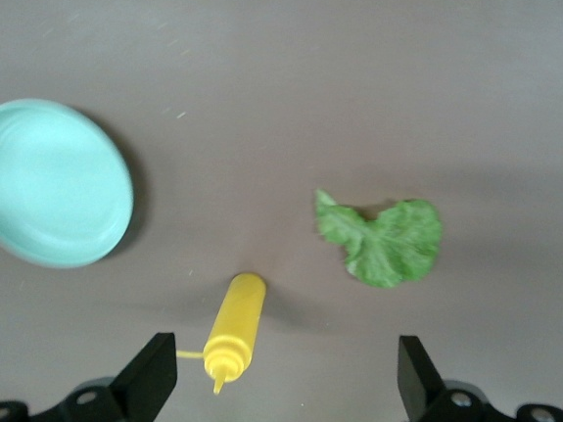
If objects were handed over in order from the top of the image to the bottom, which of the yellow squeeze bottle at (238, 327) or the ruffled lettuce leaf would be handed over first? the ruffled lettuce leaf
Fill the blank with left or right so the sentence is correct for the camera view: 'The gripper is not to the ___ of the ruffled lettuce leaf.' right
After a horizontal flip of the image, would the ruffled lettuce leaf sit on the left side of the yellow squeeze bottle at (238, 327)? yes
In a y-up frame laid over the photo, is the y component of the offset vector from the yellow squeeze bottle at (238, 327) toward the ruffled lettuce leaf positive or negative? positive
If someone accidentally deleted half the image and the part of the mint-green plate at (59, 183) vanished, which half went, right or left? left
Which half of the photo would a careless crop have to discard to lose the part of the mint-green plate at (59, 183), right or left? left
